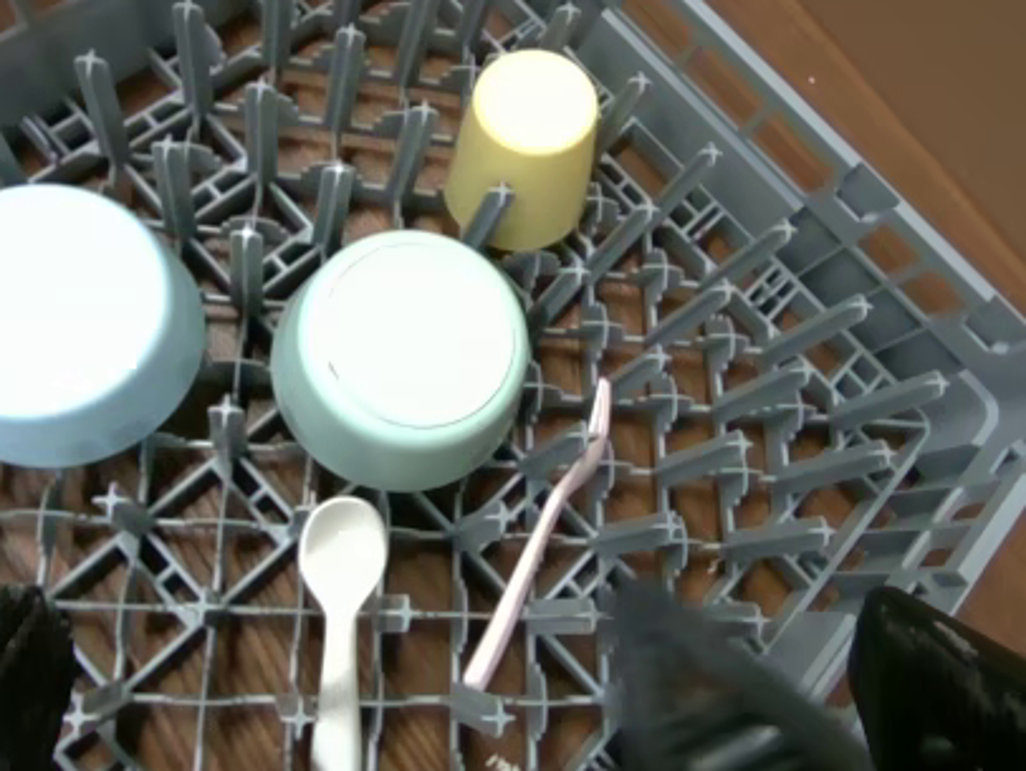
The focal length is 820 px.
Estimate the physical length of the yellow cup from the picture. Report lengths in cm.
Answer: About 10 centimetres.
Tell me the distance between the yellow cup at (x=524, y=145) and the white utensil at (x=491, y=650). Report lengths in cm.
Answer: ~23 centimetres
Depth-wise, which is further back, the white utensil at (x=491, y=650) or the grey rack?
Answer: The more distant is the grey rack.
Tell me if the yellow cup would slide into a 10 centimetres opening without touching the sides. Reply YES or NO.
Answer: YES
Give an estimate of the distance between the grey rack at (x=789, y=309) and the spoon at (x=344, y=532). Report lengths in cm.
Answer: Looks like 29 centimetres.
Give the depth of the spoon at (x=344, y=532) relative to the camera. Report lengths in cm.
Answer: 37 centimetres.
